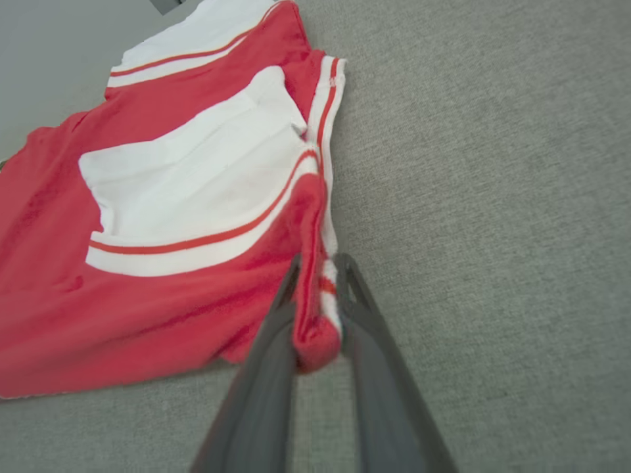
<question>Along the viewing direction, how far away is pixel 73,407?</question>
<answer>about 17.2 cm</answer>
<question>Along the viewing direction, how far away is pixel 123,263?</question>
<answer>about 17.4 cm</answer>
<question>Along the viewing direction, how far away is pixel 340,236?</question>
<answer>about 14.4 cm</answer>
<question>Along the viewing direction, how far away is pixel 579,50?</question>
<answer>about 13.3 cm</answer>
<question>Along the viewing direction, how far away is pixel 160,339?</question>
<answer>about 15.1 cm</answer>
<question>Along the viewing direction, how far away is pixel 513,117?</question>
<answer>about 13.3 cm</answer>
